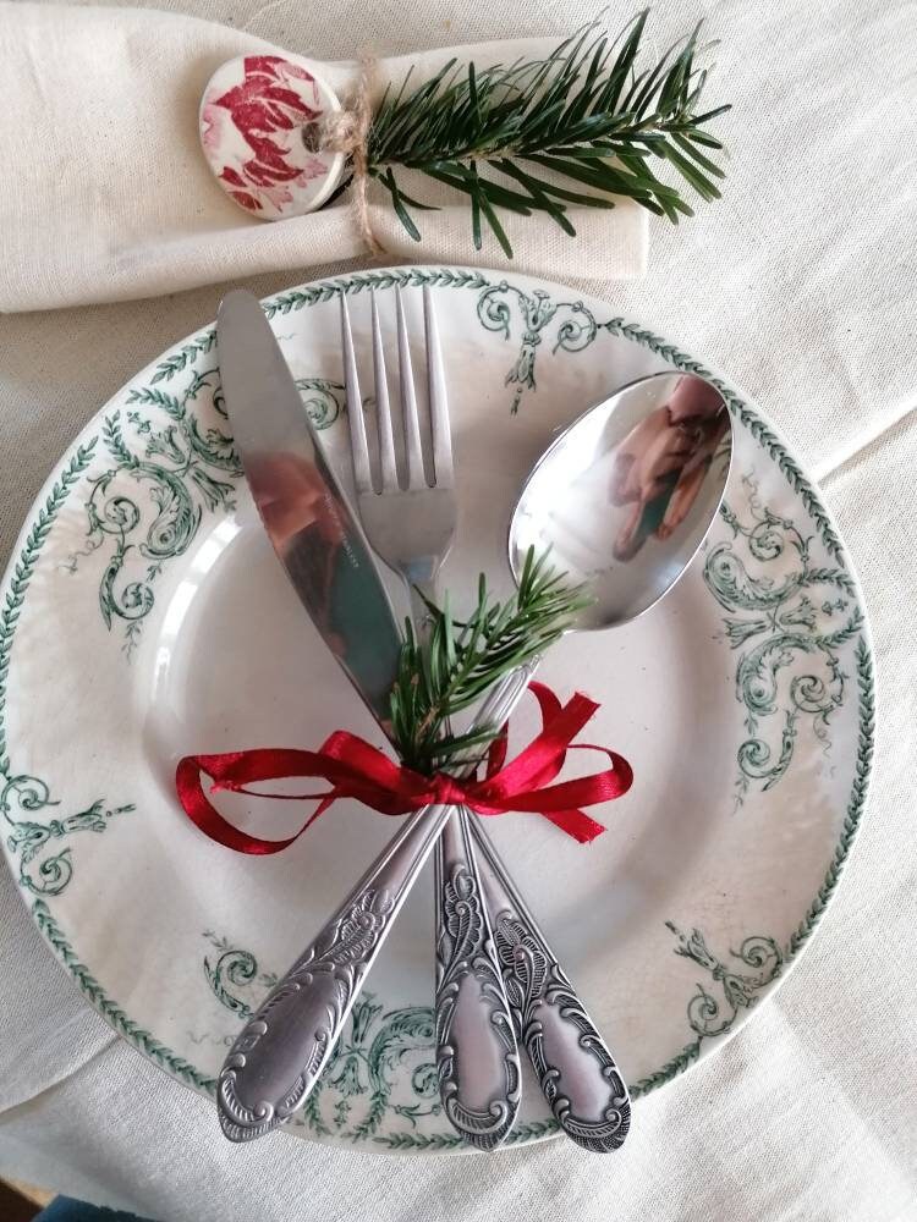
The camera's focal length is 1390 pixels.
<question>Is the jute twine knot's width bigger than 2.1 cm? Return a boolean.</question>
<answer>False</answer>
<question>Measure the fork at 421,557 for me, longest side. Answer in a sentence.</question>
<answer>The length of the fork at 421,557 is about 20.3 cm.</answer>
<question>Length of the jute twine knot? Answer in a sentence.</question>
<answer>In the real world, the longest dimension of the jute twine knot is about 4.9 cm.</answer>
<question>Measure the pine sprig at 553,132 for me, longest side. Answer in a sentence.</question>
<answer>The longest visible dimension of the pine sprig at 553,132 is 9.0 cm.</answer>
<question>Check which is bigger: the silverware bundle or the red ribbon bow. Answer in a sentence.</question>
<answer>When the silverware bundle is compared to the red ribbon bow, the one with the greater longest dimension is the silverware bundle.</answer>
<question>How wide should I open the fingers to get around the pine sprig at 553,132? Answer in a sentence.</question>
<answer>The real width of the pine sprig at 553,132 is roughly 4.3 cm.</answer>
